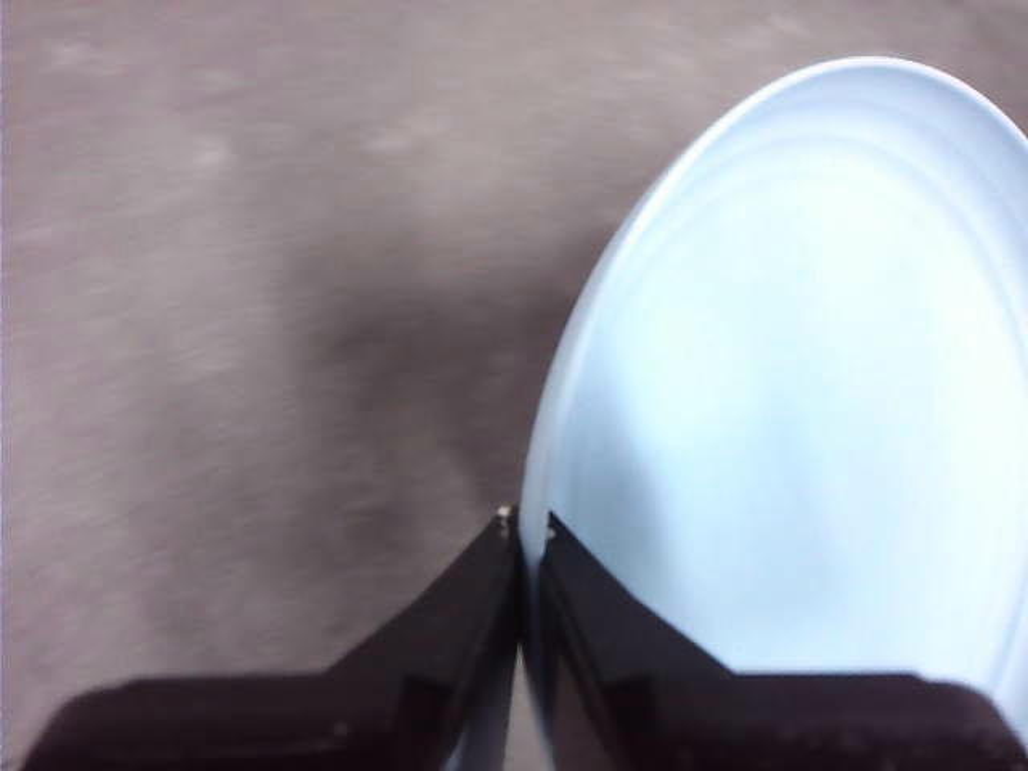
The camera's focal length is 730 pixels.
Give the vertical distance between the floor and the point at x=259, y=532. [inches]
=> about 0.0 inches
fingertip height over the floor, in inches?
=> about 4.8 inches
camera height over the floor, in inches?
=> about 10.0 inches
